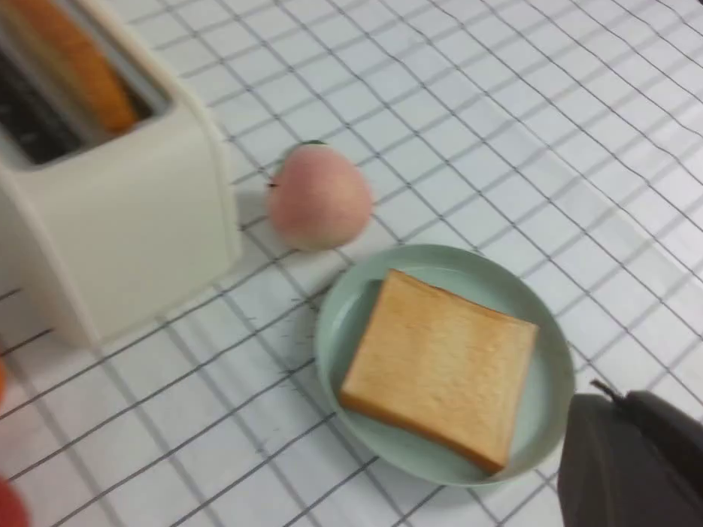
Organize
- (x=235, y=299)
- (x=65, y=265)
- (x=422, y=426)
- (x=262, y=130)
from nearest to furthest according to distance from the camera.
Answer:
1. (x=65, y=265)
2. (x=422, y=426)
3. (x=235, y=299)
4. (x=262, y=130)

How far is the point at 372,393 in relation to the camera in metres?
0.438

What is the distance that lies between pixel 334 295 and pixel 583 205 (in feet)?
0.829

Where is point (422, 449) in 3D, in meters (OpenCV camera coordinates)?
(0.046, 0.122, 0.445)

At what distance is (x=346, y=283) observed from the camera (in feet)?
1.643

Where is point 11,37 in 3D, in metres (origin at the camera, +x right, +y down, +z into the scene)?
(-0.183, -0.122, 0.368)

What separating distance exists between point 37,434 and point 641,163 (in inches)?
21.64

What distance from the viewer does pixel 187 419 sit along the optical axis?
44.0 centimetres

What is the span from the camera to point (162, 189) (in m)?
0.365

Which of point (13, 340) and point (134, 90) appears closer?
point (134, 90)

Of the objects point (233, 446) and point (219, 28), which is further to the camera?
point (219, 28)

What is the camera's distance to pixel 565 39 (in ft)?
2.358

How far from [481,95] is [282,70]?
19.1cm

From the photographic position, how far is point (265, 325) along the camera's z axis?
484 millimetres

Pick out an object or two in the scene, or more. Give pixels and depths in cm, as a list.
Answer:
- plate (353, 307): 50.3 cm

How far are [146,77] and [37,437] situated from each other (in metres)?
0.230

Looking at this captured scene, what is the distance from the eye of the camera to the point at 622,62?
0.713m

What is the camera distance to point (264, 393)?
0.458 metres
